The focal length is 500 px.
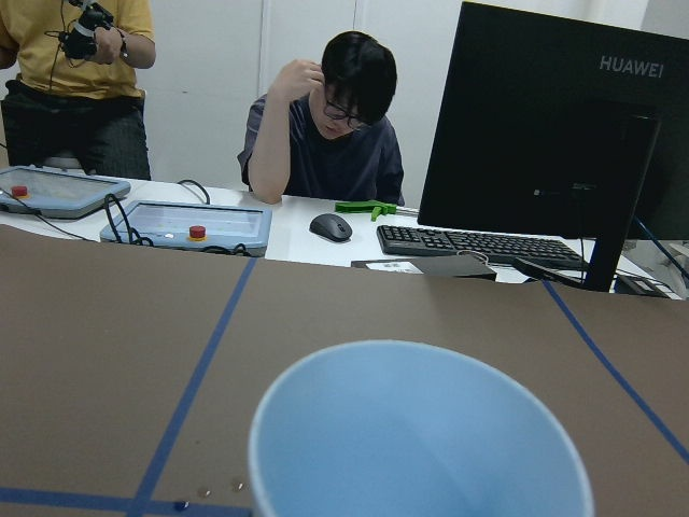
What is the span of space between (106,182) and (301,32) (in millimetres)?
1523

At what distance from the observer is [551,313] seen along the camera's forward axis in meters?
0.608

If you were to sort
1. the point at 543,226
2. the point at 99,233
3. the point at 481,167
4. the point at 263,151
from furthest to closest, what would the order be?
the point at 263,151 > the point at 99,233 > the point at 543,226 > the point at 481,167

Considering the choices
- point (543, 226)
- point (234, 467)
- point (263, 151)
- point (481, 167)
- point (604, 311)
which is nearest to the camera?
point (234, 467)

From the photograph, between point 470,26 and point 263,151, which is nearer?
point 470,26

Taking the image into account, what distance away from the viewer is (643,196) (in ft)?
2.651

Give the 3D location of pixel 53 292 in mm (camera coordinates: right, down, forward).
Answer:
(-309, 38, 526)

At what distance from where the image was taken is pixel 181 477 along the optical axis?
325mm

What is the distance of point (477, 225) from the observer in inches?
30.94

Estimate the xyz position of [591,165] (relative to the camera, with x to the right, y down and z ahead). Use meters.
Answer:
(0.382, -0.141, 0.767)

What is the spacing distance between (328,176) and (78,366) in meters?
0.957

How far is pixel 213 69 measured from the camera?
2414mm

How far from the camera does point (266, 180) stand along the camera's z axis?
3.933 feet

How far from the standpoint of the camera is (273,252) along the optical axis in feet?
3.157

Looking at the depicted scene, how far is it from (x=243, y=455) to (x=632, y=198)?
0.630 metres

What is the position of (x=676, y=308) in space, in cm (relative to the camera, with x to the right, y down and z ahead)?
(44.5, 7.0, 66.4)

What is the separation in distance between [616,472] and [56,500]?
386 millimetres

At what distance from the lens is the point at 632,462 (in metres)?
0.383

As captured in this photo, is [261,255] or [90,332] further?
[261,255]

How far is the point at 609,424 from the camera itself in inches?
16.67

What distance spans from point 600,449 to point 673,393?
5.63 inches

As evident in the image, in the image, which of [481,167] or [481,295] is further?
[481,167]

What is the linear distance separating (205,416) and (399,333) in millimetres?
224
